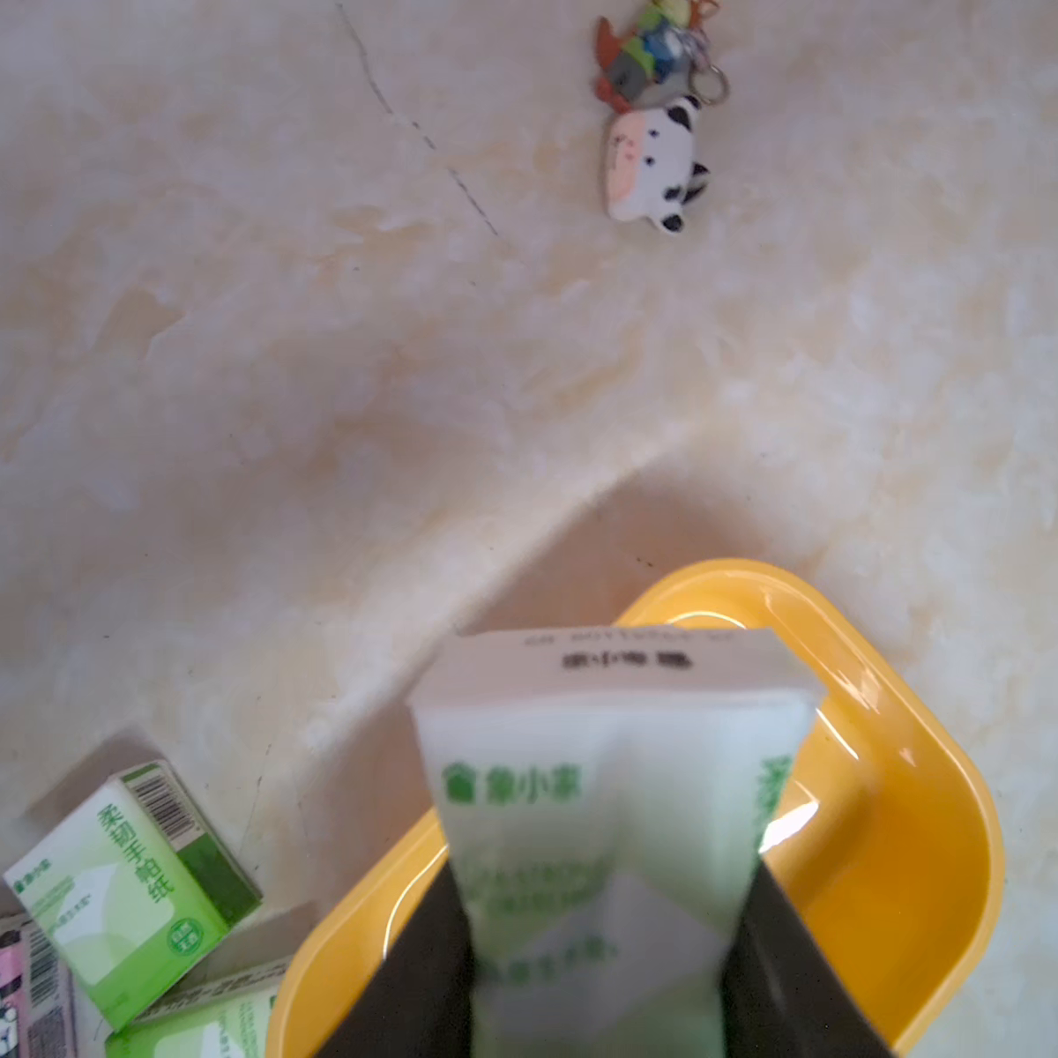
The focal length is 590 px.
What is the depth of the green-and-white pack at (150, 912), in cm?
21.7
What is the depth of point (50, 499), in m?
0.266
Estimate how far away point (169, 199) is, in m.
0.286
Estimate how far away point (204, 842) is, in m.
0.247
